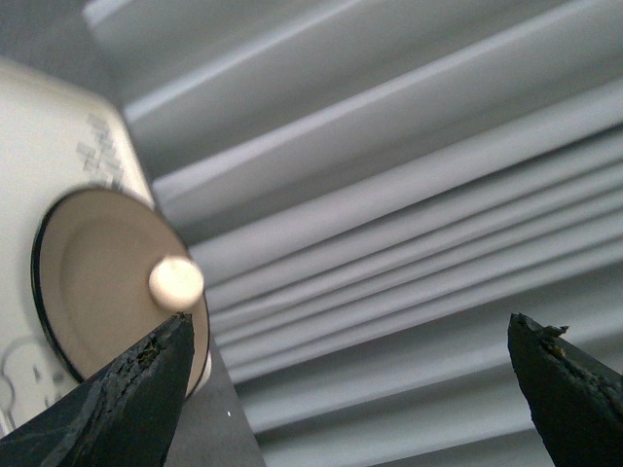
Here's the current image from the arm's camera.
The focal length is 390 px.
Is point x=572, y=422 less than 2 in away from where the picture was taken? no
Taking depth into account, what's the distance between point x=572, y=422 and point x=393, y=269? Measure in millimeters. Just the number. 425
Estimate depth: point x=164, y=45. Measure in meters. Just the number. 0.539
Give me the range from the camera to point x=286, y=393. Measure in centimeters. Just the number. 57.3
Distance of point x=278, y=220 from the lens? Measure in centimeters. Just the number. 50.8
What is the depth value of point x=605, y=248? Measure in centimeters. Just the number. 46.6
